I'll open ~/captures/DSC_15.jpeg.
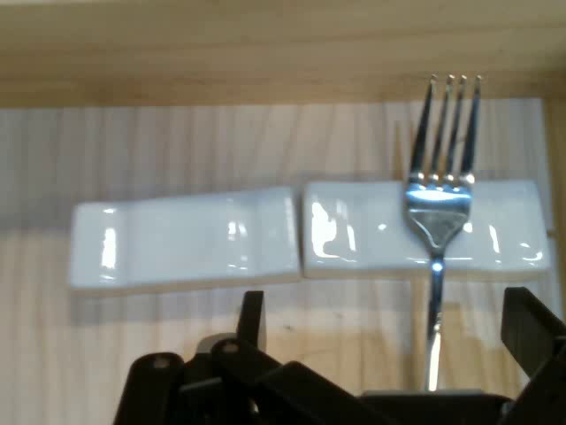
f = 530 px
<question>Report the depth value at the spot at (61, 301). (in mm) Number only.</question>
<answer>261</answer>
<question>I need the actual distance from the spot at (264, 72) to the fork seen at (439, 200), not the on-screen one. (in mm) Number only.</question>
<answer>94</answer>
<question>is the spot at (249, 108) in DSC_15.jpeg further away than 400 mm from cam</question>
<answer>no</answer>
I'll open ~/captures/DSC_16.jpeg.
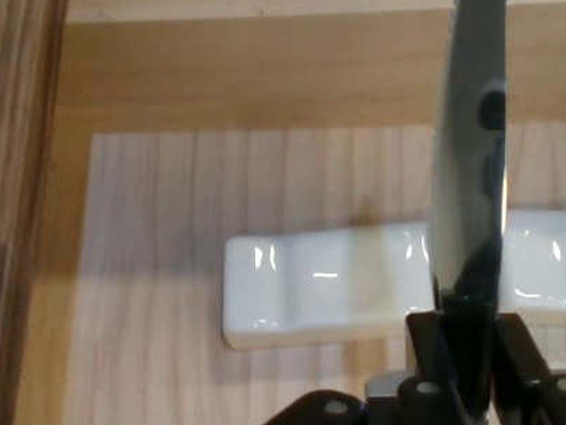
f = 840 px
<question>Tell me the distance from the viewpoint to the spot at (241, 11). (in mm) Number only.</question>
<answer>286</answer>
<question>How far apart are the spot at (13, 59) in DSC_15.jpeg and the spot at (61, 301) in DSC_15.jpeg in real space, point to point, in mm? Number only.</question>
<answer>113</answer>
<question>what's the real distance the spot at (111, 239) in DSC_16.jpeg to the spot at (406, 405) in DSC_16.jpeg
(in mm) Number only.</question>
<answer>249</answer>
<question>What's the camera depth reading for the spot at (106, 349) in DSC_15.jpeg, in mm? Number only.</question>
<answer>254</answer>
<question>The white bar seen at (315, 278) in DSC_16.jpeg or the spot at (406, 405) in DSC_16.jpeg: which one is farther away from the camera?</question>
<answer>white bar seen at (315, 278) in DSC_16.jpeg</answer>
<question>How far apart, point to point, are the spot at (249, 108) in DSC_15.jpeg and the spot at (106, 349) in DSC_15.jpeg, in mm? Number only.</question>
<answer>136</answer>
